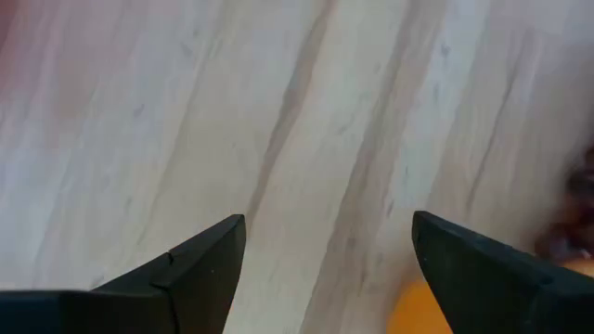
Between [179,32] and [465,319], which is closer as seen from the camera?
[465,319]

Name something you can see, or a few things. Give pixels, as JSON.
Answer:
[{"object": "orange", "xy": [418, 316]}]

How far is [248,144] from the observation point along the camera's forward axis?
0.160m

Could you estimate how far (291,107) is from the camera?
0.530ft

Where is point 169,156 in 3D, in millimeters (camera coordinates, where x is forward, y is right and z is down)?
(157, -68, -7)

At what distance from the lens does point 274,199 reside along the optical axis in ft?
0.528

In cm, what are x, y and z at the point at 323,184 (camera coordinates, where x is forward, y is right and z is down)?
(16.3, 1.3, 0.7)

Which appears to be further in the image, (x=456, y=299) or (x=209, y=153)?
(x=209, y=153)

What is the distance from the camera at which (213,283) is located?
79 millimetres

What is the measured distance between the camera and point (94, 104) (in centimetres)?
15.3

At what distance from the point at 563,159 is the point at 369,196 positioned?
117mm

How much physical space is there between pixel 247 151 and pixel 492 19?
15.8cm

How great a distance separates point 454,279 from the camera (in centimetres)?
8.1

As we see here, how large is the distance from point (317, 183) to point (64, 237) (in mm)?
134

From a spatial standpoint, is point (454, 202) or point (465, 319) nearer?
point (465, 319)

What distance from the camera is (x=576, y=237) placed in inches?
5.59

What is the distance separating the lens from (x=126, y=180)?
155mm

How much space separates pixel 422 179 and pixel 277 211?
0.268 feet
